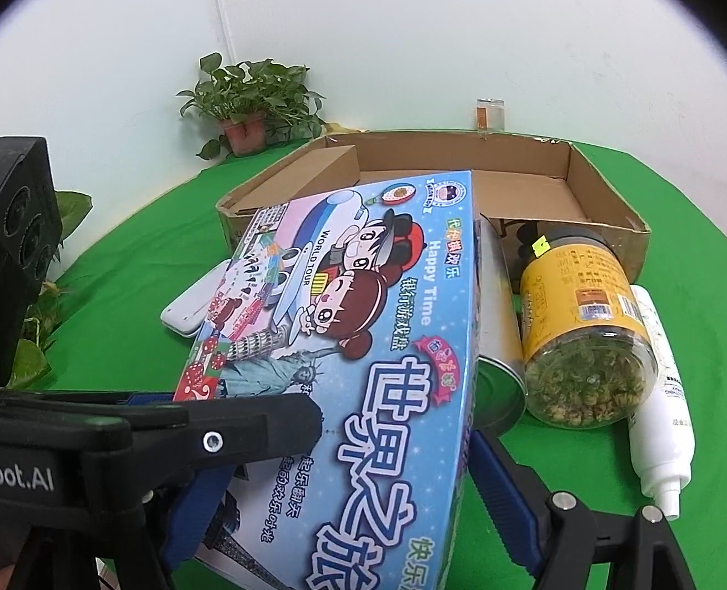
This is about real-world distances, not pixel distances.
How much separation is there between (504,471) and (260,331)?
0.354 ft

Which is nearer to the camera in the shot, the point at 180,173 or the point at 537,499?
the point at 537,499

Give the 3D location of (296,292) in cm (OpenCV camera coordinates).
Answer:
(-2.8, -0.1, 14.4)

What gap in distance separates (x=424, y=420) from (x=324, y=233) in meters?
0.098

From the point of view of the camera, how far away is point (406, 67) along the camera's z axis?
2.959 feet

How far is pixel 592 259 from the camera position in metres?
0.173

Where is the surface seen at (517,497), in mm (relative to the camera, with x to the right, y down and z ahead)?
(41, 51, 71)

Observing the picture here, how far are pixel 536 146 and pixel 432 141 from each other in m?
0.178

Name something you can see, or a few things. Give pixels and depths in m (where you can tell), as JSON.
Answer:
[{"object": "potted plant", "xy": [253, 104], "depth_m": 0.871}, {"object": "white bottle", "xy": [661, 399]}, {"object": "silver can", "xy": [497, 348], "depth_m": 0.145}]

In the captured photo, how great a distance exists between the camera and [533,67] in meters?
0.790

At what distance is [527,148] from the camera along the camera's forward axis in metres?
0.489

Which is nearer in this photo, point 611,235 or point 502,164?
point 611,235

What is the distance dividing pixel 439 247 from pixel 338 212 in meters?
0.058

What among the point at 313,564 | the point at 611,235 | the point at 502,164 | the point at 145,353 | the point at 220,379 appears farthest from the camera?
the point at 502,164

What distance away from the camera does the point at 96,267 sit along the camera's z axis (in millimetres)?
515

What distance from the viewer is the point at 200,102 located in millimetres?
840

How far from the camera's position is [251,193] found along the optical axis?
0.378 metres

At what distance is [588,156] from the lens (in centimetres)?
70.2
